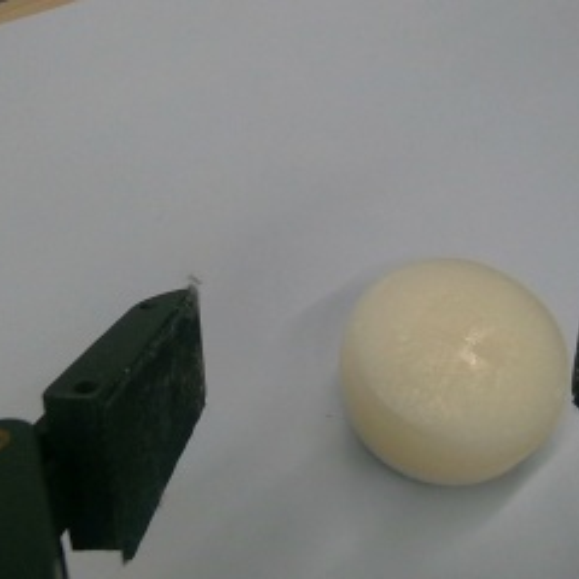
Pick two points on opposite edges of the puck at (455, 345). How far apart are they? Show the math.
Actual span ≈ 6.7 cm
Edges: (455, 259), (455, 486)
Span in pixels = 486 - 259 = 227 px
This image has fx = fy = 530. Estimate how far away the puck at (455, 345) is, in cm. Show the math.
Depth = focal length * actual span / span in pixels = 530 * 6.7 / 227 = 15.6 cm
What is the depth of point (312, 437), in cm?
16.7
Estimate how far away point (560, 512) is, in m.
0.155
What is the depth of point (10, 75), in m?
0.276
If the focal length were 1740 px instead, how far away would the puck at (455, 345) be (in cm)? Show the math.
Depth = focal length * actual span / span in pixels = 1740 * 6.7 / 227 = 51.4 cm
